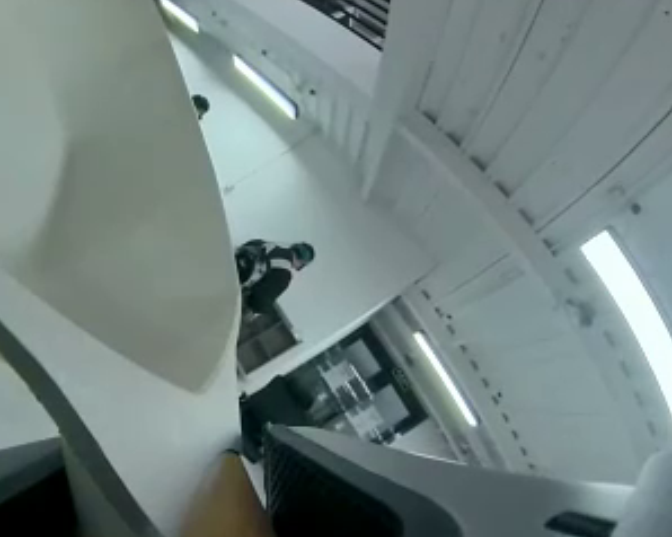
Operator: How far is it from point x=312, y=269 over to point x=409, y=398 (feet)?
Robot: 10.3 feet
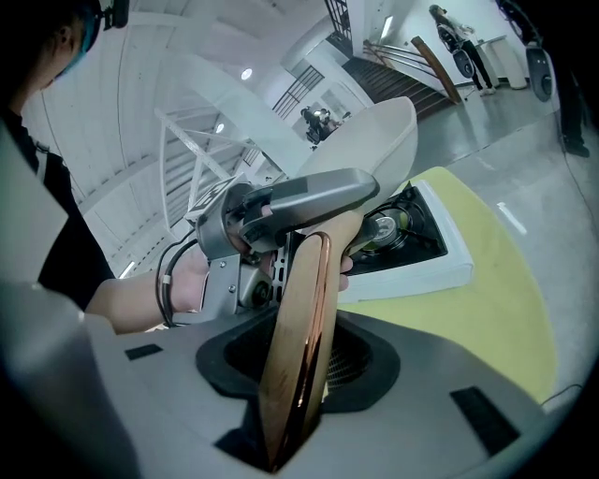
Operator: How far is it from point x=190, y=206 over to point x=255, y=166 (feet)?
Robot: 24.2 feet
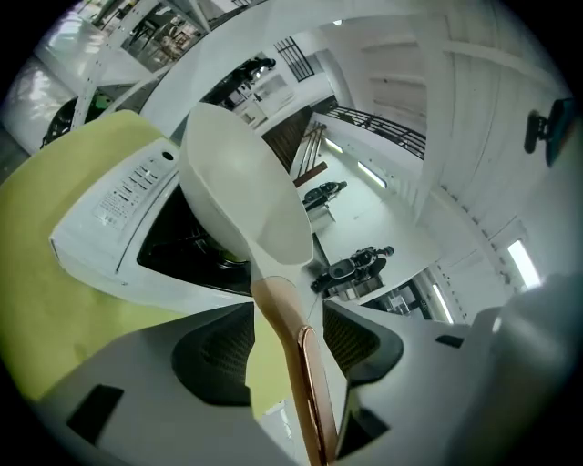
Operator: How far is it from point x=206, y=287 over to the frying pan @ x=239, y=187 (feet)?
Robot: 0.7 feet
